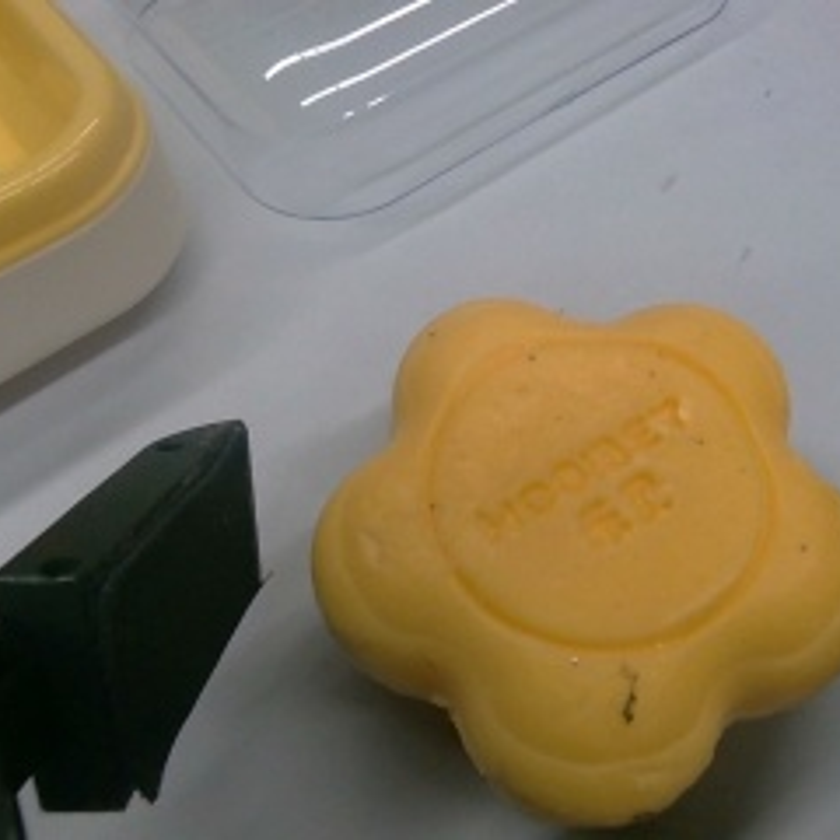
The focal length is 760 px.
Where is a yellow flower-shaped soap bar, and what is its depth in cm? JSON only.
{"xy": [600, 579], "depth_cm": 7.8}
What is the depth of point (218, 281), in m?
0.142
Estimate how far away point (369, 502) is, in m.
0.083
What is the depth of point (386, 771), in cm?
10.1
